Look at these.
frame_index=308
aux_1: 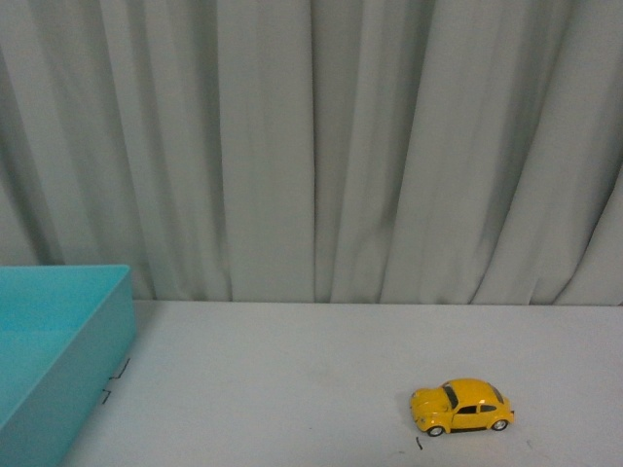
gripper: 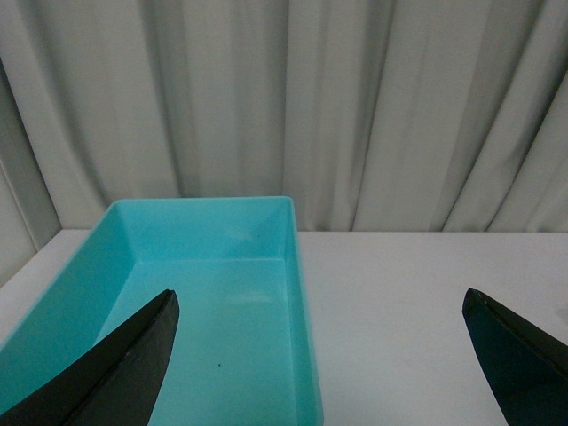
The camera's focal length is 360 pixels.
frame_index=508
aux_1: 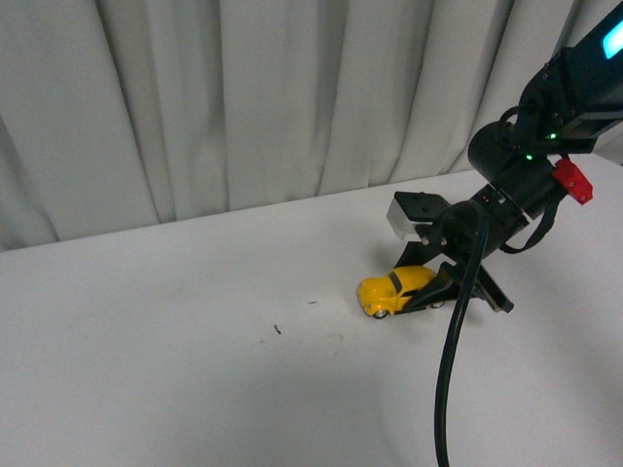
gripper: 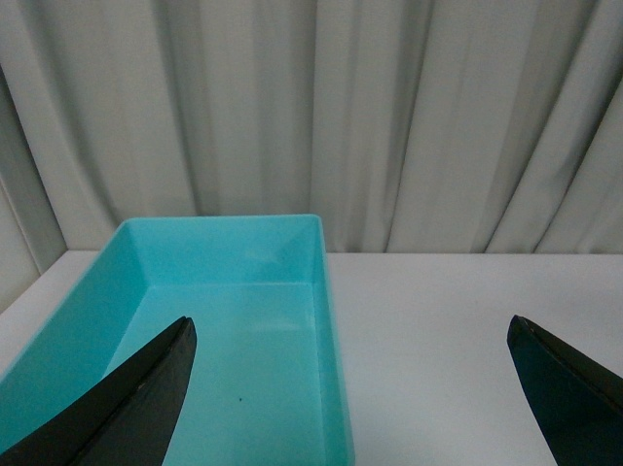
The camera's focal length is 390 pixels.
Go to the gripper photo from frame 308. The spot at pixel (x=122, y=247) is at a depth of 476 millimetres.
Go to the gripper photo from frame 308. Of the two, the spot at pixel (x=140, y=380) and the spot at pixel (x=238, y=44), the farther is the spot at pixel (x=238, y=44).
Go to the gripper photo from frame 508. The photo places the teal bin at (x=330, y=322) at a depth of 310 millimetres.
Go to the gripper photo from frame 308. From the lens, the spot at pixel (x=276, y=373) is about 359 millimetres away.
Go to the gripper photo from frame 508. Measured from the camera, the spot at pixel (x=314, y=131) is 473 millimetres away.
